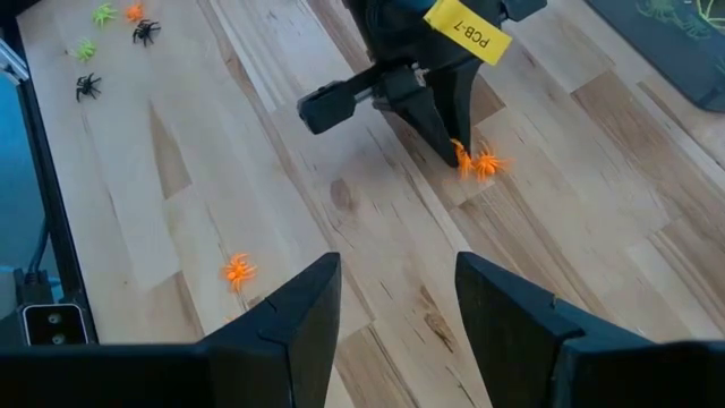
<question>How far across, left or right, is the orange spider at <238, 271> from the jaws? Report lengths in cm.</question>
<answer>12.1 centimeters left</answer>
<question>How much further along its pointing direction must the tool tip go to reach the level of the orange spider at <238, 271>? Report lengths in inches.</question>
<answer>6.9 inches</answer>
